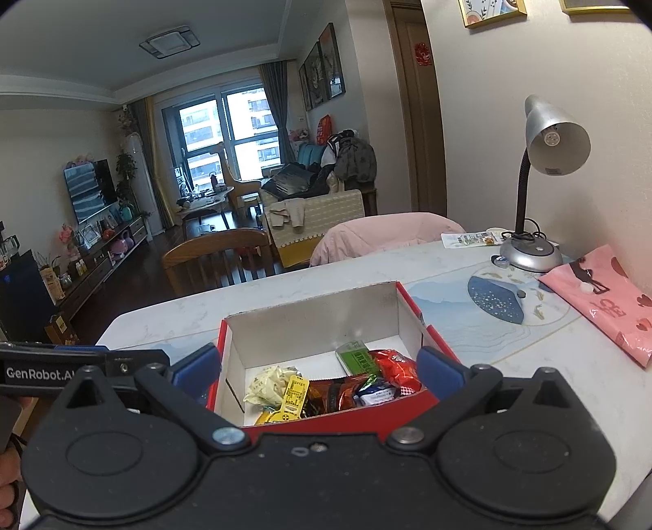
Checking: how far is the point at [84, 359] from my camera right now?
=> The z-distance from the camera to the point at [84, 359] is 0.4 feet.
Say how far the point at [335, 115] is from the point at [71, 160].
=> The straight-line distance between the point at [335, 115] and the point at [71, 160] is 10.6 feet.
The point at [71, 160] vs the point at [308, 111]: is the first one farther from the camera?
=> no
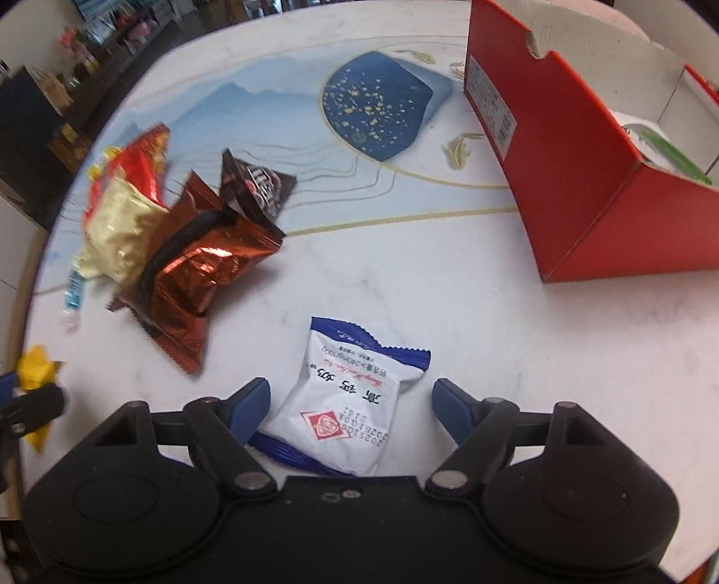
Checking: how far is the point at [193, 391] from my camera right now?
=> The z-distance from the camera to the point at [193, 391] is 0.6 feet.
Say how far the point at [329, 301] is from the point at [404, 558].
=> The straight-line distance between the point at [329, 301] and the point at [404, 558] is 0.5 feet.
The point at [103, 257] vs the point at [404, 558]: is the first one farther from the camera?
=> yes
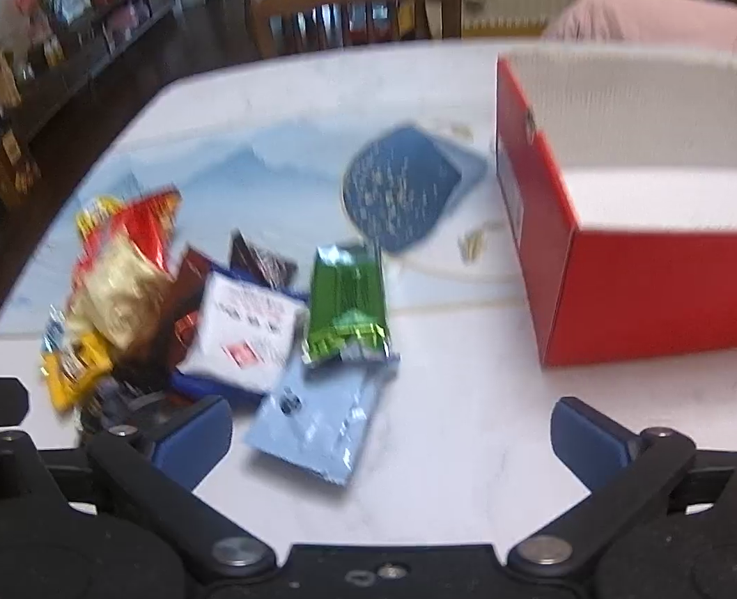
Checking: how far is the point at [656, 370] from my camera right now?
=> The z-distance from the camera to the point at [656, 370] is 0.9 feet.
Say how far the point at [450, 496] is from the point at [25, 179].
=> The straight-line distance between the point at [450, 496] and the point at [25, 179] is 8.0 feet.
The point at [288, 295] vs the point at [545, 295]: is the first one farther from the camera?
=> yes
